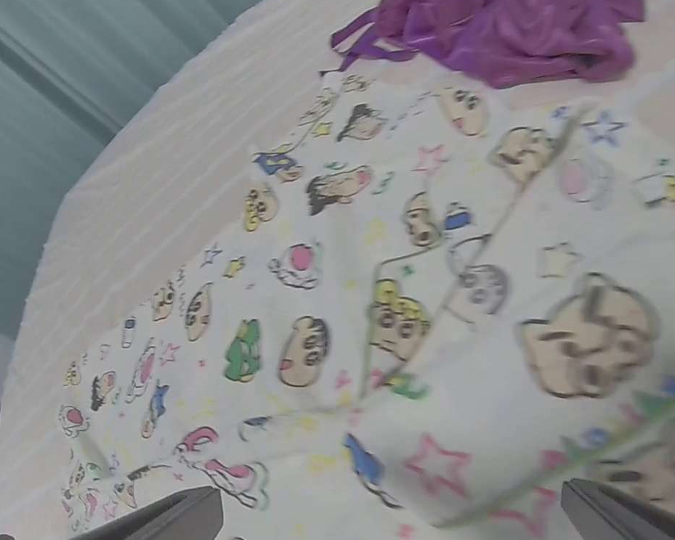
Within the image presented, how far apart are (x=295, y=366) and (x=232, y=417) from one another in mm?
61

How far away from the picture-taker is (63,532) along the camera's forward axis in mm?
298

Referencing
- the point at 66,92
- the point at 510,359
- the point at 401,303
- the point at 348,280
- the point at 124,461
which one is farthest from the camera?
the point at 66,92

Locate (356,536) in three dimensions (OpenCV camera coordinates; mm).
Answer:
(6, 125, 151)

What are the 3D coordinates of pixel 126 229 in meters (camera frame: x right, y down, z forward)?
(-0.348, -0.070, 0.585)

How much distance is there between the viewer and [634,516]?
52 millimetres

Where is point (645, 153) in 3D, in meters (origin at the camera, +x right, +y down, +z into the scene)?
(0.174, -0.072, 0.170)

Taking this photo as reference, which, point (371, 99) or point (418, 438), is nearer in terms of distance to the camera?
point (418, 438)

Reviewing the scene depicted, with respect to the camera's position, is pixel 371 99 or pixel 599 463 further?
pixel 371 99

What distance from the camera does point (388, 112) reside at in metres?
0.32

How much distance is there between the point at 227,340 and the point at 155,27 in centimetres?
146.3

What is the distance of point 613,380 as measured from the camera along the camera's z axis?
111mm

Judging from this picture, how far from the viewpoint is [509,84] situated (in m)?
0.26

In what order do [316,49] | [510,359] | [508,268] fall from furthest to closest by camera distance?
[316,49] → [508,268] → [510,359]

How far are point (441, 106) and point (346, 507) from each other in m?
0.27

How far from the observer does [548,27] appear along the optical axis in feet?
0.73

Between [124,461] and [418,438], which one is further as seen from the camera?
[124,461]

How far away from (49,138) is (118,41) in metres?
0.51

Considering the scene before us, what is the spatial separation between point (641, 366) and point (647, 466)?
0.121 ft

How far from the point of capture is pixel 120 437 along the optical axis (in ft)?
1.03

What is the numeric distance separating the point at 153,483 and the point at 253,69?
63.8cm

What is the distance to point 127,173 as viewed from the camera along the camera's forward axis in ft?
2.55

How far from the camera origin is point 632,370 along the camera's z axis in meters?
0.11
